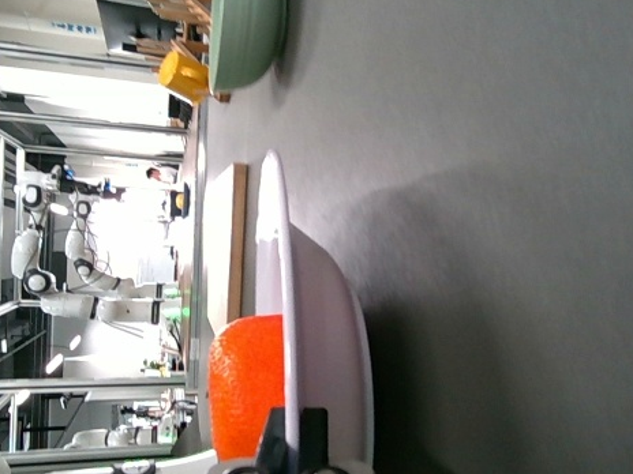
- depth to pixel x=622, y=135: 4 inches
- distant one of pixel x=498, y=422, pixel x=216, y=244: Pixel x=216, y=244
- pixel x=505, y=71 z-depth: 6 inches
